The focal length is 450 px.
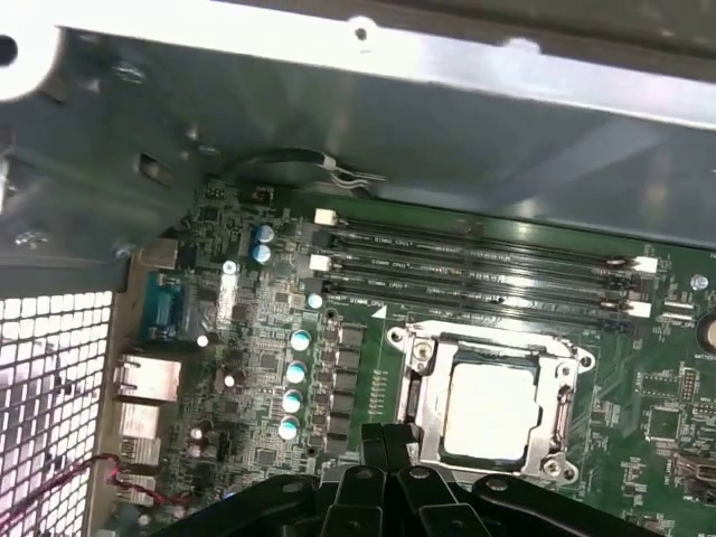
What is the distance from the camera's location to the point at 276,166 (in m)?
0.174

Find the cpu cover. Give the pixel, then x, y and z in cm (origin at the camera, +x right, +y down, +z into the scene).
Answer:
(493, 345), at (6.6, 3.4, 21.1)

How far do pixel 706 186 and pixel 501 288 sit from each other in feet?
0.317

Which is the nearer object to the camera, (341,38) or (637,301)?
(341,38)

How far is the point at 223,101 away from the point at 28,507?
138 millimetres

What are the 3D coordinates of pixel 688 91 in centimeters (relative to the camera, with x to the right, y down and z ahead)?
(4.8, -2.7, 6.4)

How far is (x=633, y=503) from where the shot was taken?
0.714 feet

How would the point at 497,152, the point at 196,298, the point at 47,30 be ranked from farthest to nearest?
the point at 196,298, the point at 497,152, the point at 47,30

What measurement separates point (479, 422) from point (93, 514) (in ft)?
0.549

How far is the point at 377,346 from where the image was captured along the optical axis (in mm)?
211

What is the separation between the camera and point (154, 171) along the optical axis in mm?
127

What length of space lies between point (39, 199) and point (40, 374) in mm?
74

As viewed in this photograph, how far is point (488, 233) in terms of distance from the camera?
212mm

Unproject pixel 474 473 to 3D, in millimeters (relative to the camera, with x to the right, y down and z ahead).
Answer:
(56, 94, 207)

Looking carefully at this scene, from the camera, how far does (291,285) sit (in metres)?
0.210

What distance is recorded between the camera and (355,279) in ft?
0.687

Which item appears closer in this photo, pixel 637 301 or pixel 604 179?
pixel 604 179

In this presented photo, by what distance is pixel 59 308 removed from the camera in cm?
14.0
